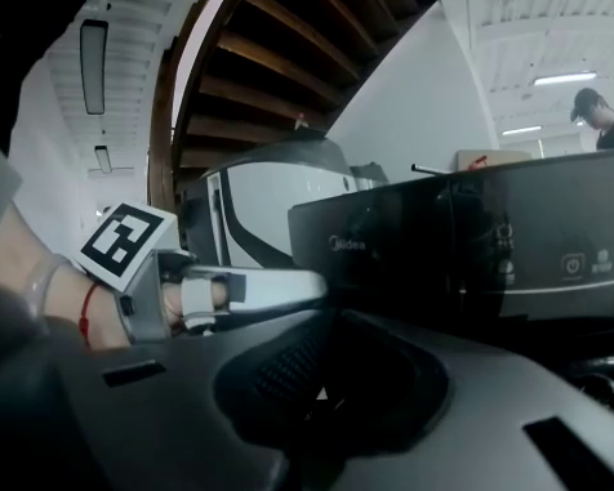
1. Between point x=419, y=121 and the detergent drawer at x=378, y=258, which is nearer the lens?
detergent drawer at x=378, y=258
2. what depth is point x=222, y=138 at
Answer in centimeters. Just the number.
123.9
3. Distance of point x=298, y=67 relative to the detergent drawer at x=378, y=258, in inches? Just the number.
62.0
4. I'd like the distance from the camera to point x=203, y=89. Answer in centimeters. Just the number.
86.9
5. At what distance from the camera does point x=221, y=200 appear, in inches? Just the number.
23.1
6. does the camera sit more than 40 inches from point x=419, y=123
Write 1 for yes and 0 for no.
1
